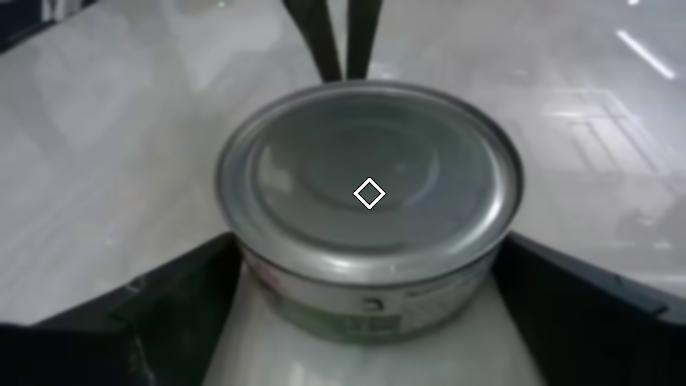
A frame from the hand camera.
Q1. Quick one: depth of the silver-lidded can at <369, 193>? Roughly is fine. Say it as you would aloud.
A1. Nine centimetres.

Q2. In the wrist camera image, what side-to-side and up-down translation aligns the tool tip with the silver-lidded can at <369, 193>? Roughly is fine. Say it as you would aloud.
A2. Left by zero centimetres, then up by two centimetres.

